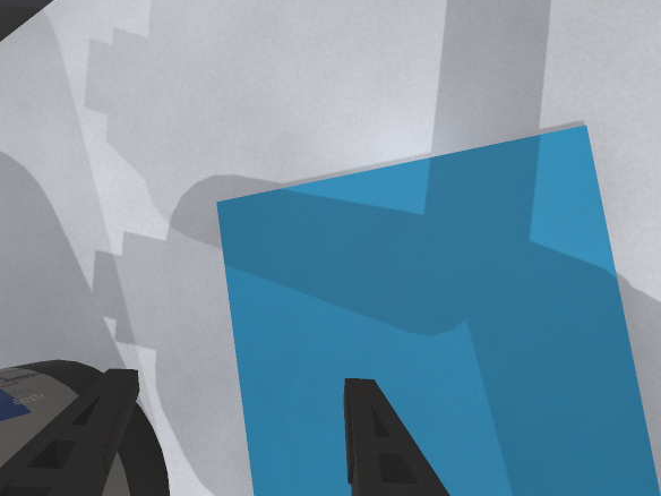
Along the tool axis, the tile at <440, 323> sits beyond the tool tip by 1.9 cm.
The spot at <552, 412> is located 5.8 cm from the end effector's fingertips.
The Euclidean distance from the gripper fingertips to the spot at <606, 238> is 7.1 cm.
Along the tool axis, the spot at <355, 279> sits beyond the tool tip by 2.8 cm.
